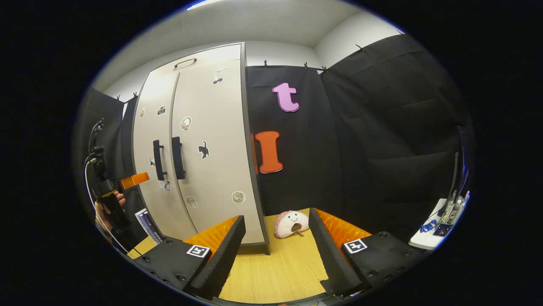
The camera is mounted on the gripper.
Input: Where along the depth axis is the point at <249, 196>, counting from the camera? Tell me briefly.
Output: Its depth is about 40.1 cm.
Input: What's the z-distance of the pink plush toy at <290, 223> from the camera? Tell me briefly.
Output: About 65.4 cm from the camera.
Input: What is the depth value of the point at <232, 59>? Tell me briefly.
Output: 40.1 cm, roughly.
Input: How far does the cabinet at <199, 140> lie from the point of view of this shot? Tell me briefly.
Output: I'd say 38.4 cm.
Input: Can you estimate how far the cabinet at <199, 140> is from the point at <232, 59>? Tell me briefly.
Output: Best guess: 39.0 cm.
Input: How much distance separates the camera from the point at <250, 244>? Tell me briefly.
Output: Estimated at 43.7 cm.
